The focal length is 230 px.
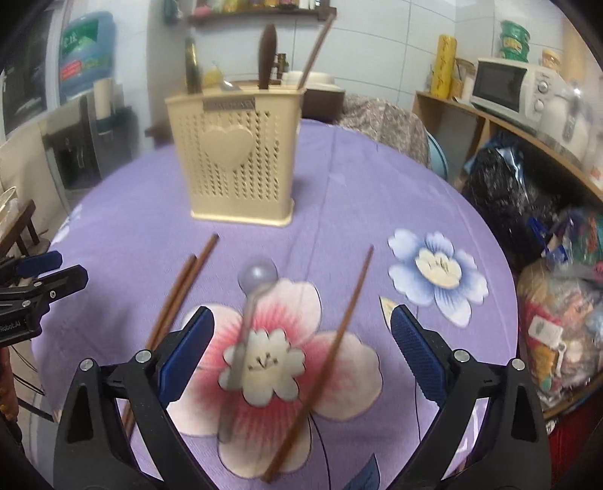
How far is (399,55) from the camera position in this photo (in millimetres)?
853

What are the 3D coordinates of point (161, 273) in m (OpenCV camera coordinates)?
(-0.146, 0.032, 0.207)

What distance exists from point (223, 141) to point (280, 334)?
186 mm

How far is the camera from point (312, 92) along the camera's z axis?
25.52 inches

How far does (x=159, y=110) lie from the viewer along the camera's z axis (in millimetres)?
804

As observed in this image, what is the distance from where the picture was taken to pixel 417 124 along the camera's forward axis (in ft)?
2.380

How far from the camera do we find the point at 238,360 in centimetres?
15.5

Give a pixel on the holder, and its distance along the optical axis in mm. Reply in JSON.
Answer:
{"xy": [234, 158], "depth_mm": 218}

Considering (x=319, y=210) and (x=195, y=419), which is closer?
(x=195, y=419)

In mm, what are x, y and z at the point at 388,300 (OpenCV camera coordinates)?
(82, 55, 205)

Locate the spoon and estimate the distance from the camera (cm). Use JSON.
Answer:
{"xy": [245, 339], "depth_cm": 16.8}

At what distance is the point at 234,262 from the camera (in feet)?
0.747

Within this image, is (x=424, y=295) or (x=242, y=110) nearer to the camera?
(x=242, y=110)

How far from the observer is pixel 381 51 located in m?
0.852

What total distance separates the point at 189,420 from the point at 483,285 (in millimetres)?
329

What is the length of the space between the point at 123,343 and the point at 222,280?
0.117 m

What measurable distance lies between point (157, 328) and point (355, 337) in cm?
16.7

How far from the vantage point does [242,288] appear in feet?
0.666
